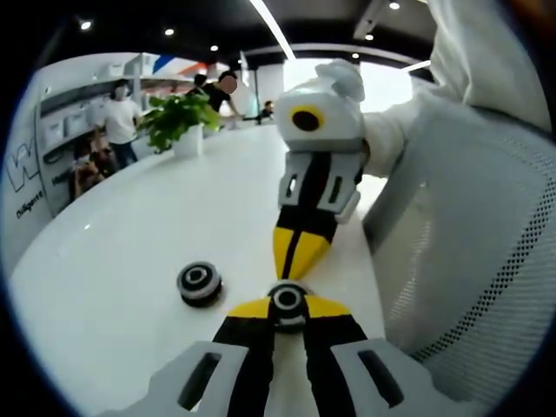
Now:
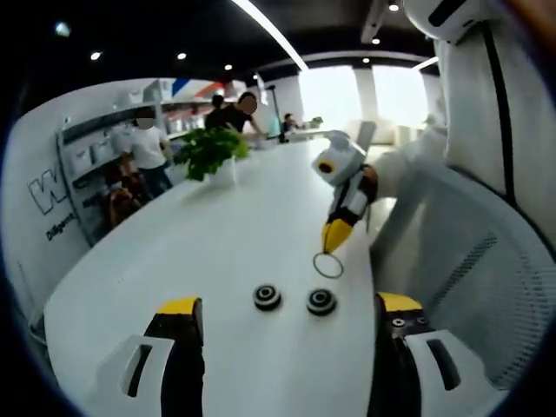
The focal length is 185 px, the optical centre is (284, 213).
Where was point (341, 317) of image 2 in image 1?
hidden
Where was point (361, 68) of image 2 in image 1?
[350, 63]
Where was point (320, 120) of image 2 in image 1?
hidden
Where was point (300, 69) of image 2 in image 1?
[286, 58]
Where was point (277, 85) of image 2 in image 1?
[260, 69]
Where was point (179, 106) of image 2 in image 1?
[159, 83]
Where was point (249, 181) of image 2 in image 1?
[215, 152]
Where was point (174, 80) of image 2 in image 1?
[157, 56]
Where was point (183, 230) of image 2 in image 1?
[131, 199]
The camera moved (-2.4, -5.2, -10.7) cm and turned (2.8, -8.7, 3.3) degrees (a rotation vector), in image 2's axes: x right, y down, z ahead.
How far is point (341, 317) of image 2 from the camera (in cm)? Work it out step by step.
In image 1: hidden, so can't triangulate
Depth by eye ≈ 21.7 cm
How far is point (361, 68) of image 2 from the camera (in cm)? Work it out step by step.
In image 1: (350, 63)
Lens distortion: too large to triangulate
Depth by eye ≈ 344.8 cm
